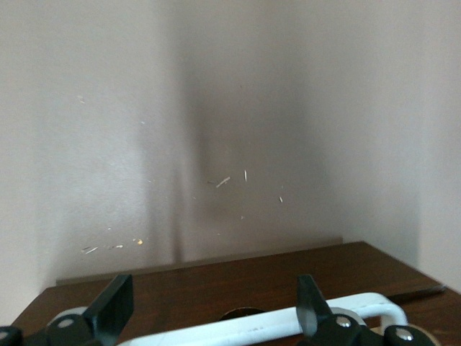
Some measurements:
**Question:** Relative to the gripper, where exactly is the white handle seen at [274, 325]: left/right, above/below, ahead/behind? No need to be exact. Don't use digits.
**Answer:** three centimetres right, two centimetres down and one centimetre back

